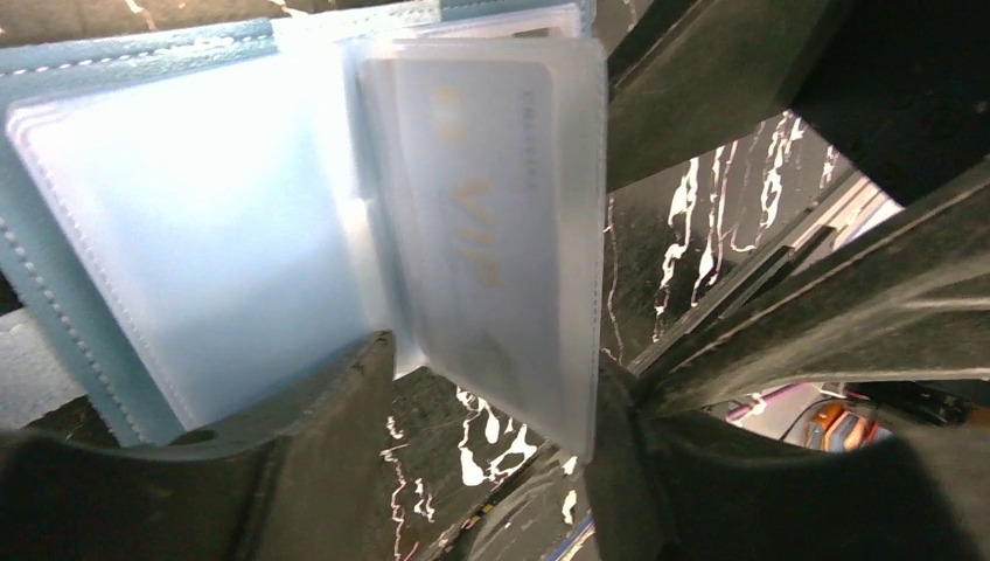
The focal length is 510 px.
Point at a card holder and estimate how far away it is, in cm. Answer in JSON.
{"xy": [224, 195], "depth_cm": 10.2}
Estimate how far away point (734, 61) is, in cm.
9.8
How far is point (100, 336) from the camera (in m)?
0.098
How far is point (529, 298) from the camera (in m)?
0.106
